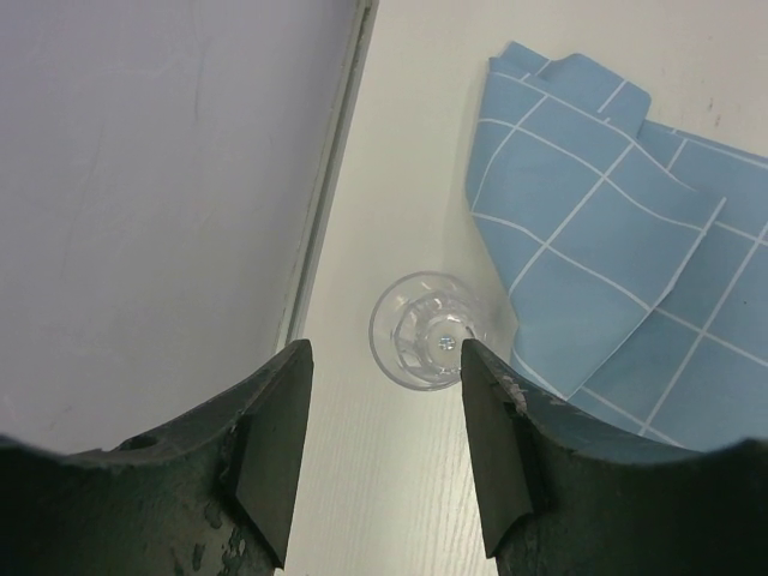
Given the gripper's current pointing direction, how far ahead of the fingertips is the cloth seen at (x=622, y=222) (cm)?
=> 18.1 cm.
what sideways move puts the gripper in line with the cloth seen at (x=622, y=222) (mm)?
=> Right: 179 mm.
